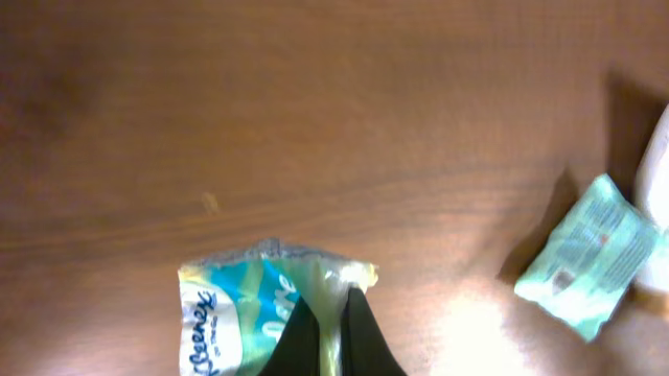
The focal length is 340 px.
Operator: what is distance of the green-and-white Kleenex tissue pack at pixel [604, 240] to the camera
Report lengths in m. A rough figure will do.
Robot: Close to 0.30 metres.
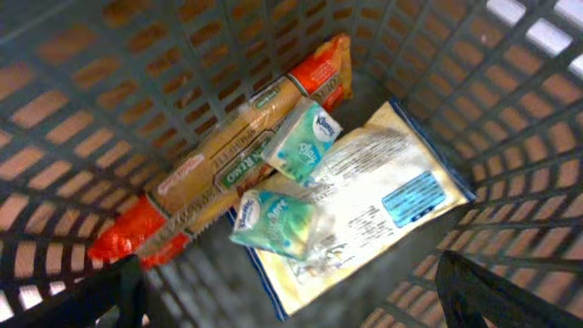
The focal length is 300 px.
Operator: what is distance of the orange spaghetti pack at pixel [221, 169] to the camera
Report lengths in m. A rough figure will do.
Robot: Close to 0.29 metres.
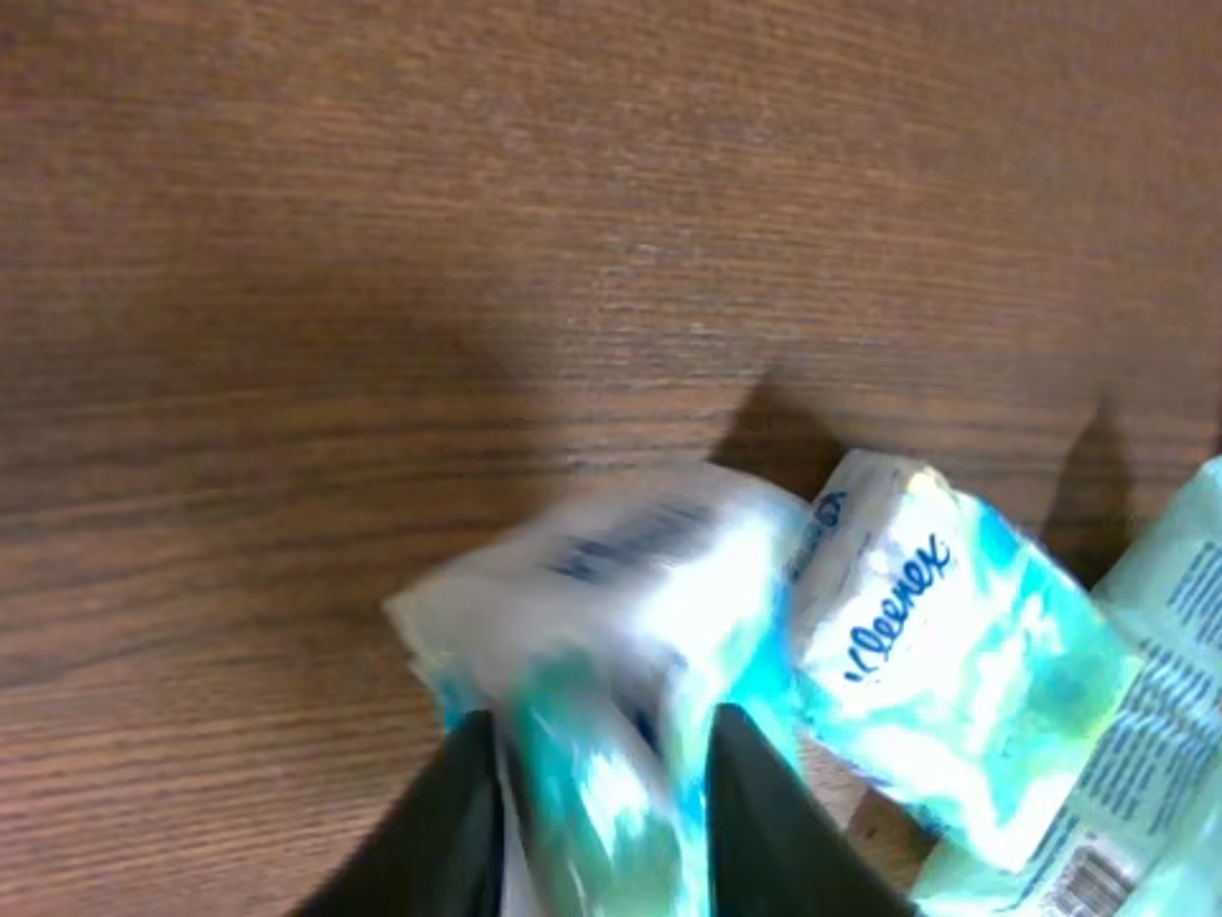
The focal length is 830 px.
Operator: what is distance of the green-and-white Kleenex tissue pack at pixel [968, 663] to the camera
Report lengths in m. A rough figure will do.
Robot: Close to 0.15 metres.
